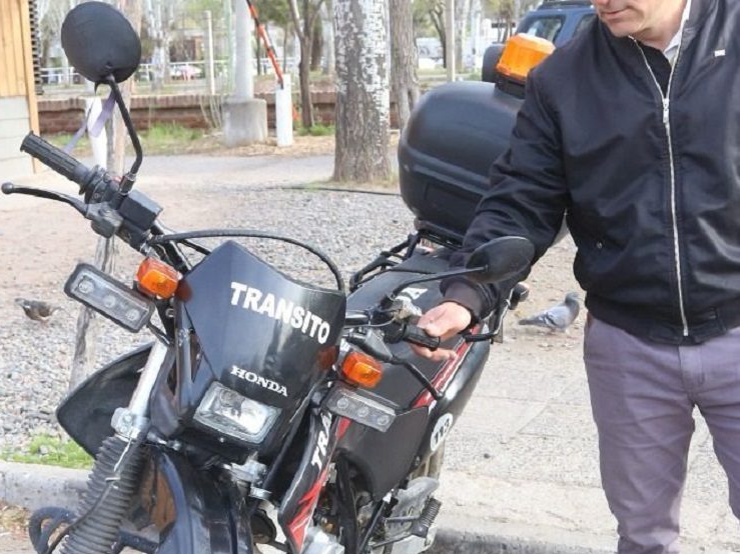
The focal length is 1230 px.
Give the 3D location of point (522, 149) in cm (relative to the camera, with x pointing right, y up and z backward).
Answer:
(35, 29, -288)

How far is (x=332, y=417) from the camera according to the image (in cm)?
240

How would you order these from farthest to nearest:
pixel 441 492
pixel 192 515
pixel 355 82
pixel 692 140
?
1. pixel 355 82
2. pixel 441 492
3. pixel 692 140
4. pixel 192 515

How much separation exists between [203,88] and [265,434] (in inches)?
1375

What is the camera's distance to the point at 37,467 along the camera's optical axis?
4.44 m

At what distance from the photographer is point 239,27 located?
69.0 feet

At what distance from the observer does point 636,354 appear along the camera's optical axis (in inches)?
112

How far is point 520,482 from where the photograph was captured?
4.35m

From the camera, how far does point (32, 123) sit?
13224mm

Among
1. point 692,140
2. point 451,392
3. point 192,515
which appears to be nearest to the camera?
point 192,515

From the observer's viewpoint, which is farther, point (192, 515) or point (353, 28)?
point (353, 28)

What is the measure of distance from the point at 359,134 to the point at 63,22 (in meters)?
9.42

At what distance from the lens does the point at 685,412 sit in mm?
2870

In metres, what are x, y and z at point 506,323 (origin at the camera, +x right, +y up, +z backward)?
(0.73, -0.25, -6.66)

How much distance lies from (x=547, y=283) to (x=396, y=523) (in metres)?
4.73

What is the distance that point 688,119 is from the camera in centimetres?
263

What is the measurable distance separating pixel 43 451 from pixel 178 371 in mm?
2693

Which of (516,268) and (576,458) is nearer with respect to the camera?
(516,268)

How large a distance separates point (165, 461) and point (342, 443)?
1.85ft

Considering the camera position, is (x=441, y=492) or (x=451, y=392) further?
(x=441, y=492)

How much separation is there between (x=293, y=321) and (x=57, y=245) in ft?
24.0

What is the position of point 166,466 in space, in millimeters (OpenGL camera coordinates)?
(-364, -339, -2179)

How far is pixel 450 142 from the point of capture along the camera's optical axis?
12.6 feet
